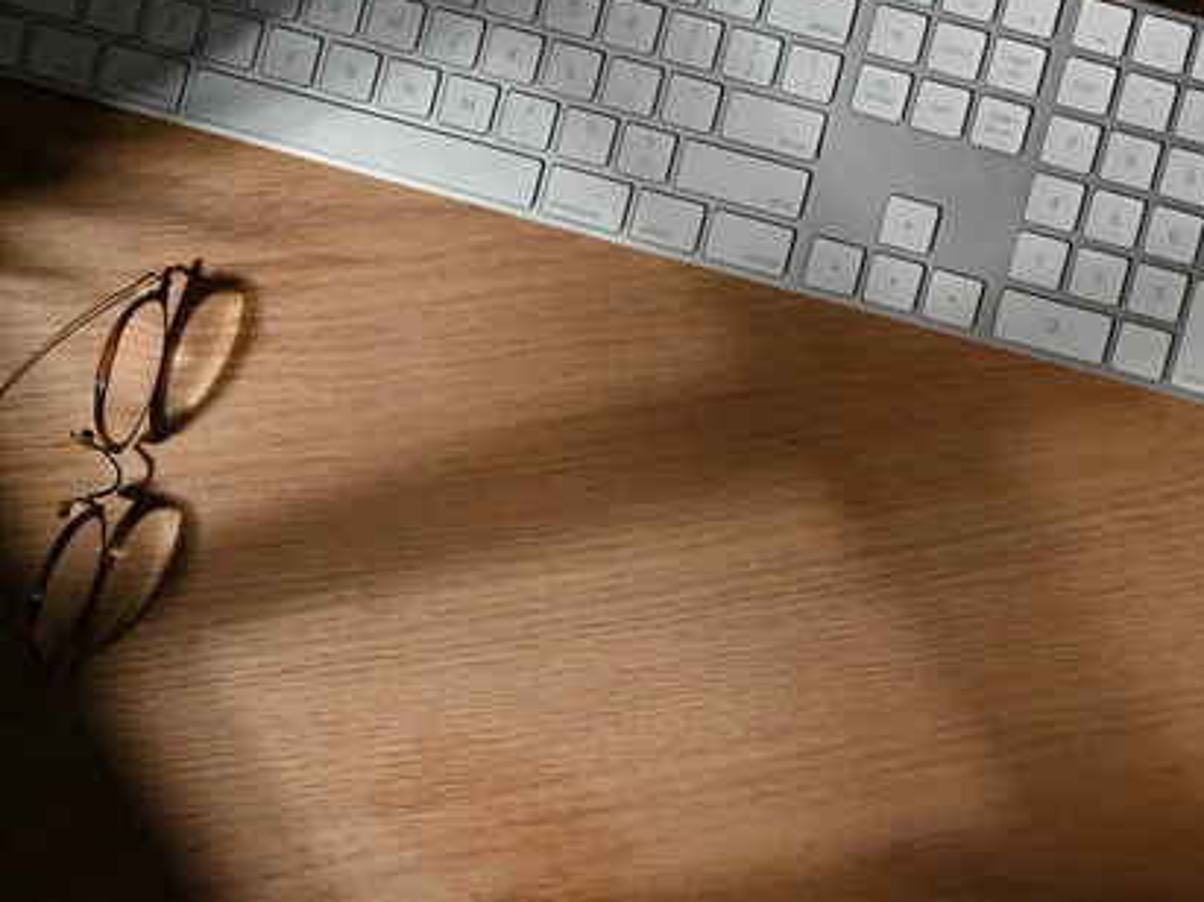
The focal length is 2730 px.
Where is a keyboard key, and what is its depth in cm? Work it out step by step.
Location: (364, 139)
Opposite edges: (191, 92), (552, 180)
Span in pixels = √((552 − 191)² + (180 − 92)²) = 372 px
Actual span ≈ 11.5 cm
Depth = focal length × actual span ÷ span in pixels = 2730 × 11.5 ÷ 372 = 84.4 cm
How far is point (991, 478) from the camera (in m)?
0.852
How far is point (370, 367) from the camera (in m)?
0.854
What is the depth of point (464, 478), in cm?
85.5
